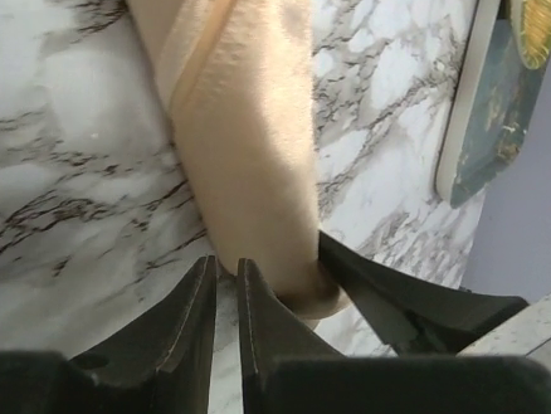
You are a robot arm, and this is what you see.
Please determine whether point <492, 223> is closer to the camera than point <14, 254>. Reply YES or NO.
NO
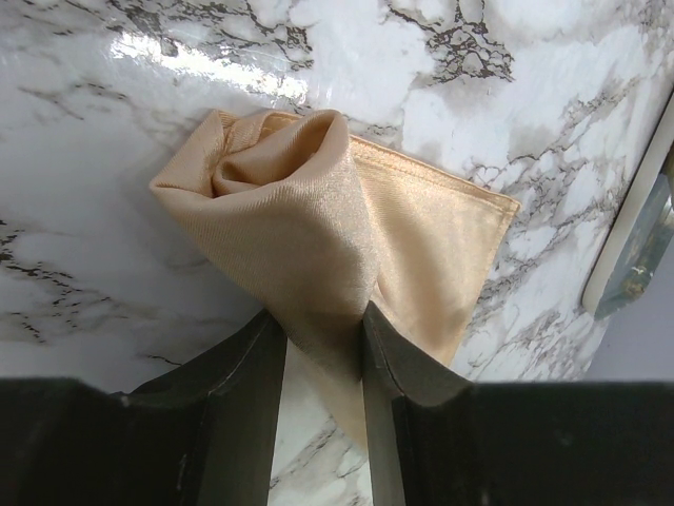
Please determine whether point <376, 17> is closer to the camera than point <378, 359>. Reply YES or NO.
NO
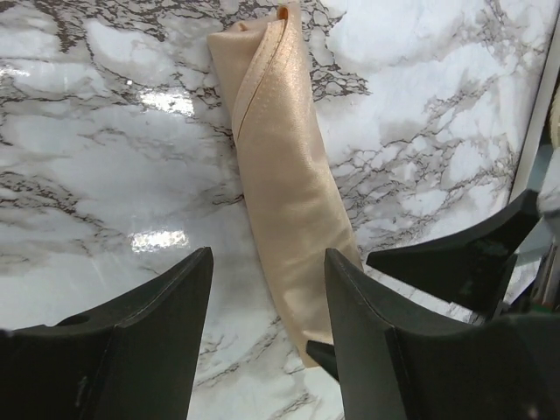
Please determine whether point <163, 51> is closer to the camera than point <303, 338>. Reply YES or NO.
YES
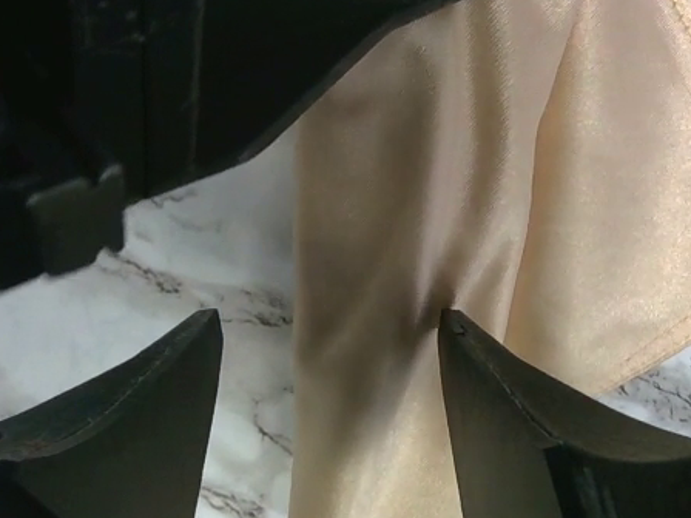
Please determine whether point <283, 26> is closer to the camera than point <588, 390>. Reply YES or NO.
YES
